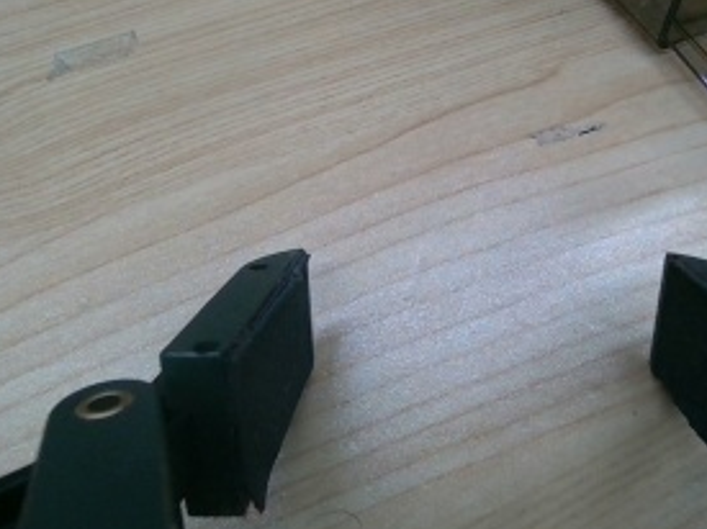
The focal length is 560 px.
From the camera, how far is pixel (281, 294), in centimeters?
about 8.2 cm
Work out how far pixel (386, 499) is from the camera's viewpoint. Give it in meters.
about 0.095 m
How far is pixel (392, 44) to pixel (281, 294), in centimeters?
about 9.5 cm
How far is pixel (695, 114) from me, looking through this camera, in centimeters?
about 12.7 cm
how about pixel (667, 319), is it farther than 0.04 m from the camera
yes
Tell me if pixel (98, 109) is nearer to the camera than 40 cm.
yes
